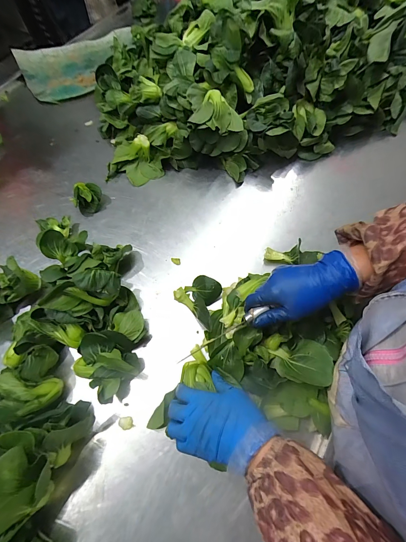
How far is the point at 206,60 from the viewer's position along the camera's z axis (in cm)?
51.5

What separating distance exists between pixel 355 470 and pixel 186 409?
0.202 m

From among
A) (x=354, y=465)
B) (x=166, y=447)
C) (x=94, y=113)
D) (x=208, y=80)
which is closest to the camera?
(x=354, y=465)

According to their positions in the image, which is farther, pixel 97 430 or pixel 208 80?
pixel 208 80

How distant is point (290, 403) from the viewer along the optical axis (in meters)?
0.375

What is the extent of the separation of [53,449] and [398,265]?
47.5cm

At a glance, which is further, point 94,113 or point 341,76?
point 94,113

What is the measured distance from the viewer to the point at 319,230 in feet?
1.701

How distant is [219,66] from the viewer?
50.5cm

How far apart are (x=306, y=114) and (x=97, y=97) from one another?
0.482 metres

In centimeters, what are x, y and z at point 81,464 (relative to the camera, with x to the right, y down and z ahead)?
(-16.7, 26.5, 36.1)

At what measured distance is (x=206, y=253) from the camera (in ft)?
1.640

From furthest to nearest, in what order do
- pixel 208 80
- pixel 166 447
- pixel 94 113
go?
pixel 94 113 > pixel 208 80 > pixel 166 447

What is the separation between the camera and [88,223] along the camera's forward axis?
1.743 ft

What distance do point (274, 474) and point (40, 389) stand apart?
0.317m

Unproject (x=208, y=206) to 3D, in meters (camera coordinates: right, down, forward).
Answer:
(0.011, -0.133, 0.548)

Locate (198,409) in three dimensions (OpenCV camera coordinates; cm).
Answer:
(-0.6, 16.8, 31.9)

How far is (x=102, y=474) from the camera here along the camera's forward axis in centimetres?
35.6

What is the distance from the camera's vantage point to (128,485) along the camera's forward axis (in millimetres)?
352

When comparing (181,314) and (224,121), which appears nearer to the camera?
(181,314)

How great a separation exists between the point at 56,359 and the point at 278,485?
1.134 ft

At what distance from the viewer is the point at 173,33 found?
0.555 meters

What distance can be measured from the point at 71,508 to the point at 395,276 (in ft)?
1.641
